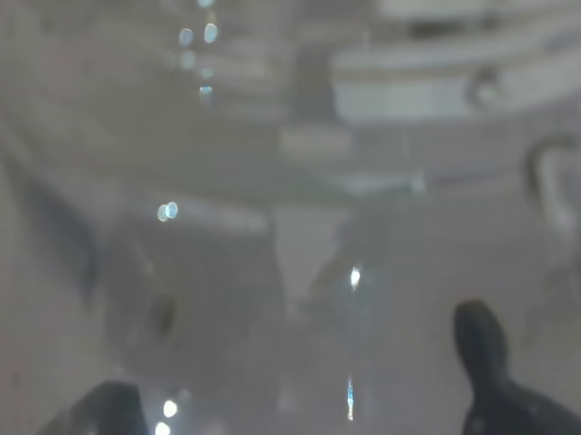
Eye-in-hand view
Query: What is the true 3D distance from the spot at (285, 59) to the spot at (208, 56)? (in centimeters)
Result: About 2.7 centimeters.
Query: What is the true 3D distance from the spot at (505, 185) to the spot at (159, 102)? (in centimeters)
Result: About 11.7 centimeters.
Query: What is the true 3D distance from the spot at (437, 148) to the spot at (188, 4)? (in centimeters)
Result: About 10.2 centimeters.
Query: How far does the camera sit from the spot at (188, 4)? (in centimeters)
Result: Roughly 23.5 centimeters from the viewpoint.
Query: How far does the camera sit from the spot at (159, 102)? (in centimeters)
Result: The spot at (159, 102) sits about 22.1 centimeters away.
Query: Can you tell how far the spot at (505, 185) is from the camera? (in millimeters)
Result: The camera is 216 millimeters from the spot at (505, 185).
